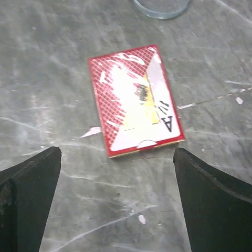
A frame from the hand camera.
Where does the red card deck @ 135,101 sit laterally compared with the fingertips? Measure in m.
right 0.015

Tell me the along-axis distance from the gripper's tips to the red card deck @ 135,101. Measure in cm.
6.0

